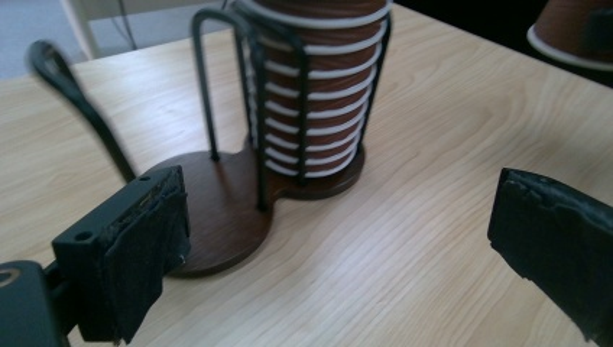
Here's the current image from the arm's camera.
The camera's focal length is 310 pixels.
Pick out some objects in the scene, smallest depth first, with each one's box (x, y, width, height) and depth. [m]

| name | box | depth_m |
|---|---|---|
| brown paper cup | [528, 0, 85, 71] | 0.219 |
| brown cup holder rack | [29, 1, 361, 277] | 0.228 |

